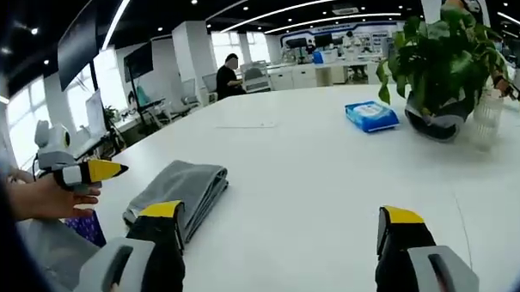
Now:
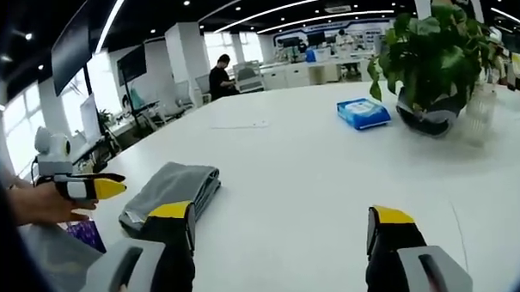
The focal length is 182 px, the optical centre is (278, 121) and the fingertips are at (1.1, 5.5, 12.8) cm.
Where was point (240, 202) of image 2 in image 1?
[246, 201]
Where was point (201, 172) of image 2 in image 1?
[209, 171]
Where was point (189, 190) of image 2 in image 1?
[196, 189]
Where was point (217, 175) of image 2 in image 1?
[225, 175]
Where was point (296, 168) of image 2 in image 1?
[305, 169]
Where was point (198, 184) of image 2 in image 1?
[205, 183]
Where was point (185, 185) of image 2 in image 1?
[192, 184]
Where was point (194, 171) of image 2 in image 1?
[202, 170]
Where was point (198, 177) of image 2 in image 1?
[205, 176]
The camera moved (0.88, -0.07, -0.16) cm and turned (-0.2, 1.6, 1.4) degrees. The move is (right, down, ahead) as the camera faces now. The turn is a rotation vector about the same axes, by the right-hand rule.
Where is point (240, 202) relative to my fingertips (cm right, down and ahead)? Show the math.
In image 1: (246, 201)
Lens distortion: small
Without the rotation = (246, 201) rotated by (0.2, -1.6, -1.4) degrees = (243, 201)
Shift in x = 243 - 240 = 3 px, too small to triangulate
Depth ≈ 28.0 cm
Right of the camera ≈ -6.4 cm
Down from the camera ≈ 13.7 cm
From the fingertips = (right, down, depth) - fingertips = (-6.4, 13.7, 28.0) - (1.1, 5.5, 12.8) = (-7.5, 8.2, 15.2) cm
Between the fingers? no
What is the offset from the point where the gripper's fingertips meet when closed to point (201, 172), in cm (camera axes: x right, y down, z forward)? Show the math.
In image 1: (209, 171)
Lens distortion: small
Without the rotation = (209, 171) rotated by (0.2, -1.6, -1.4) degrees = (204, 173)
Shift in x = 204 - 201 = 3 px, too small to triangulate
Depth ≈ 31.0 cm
Right of the camera ≈ -14.4 cm
Down from the camera ≈ 9.5 cm
From the fingertips = (right, down, depth) - fingertips = (-14.4, 9.5, 31.0) - (1.1, 5.5, 12.8) = (-15.5, 4.0, 18.2) cm
Between the fingers? no
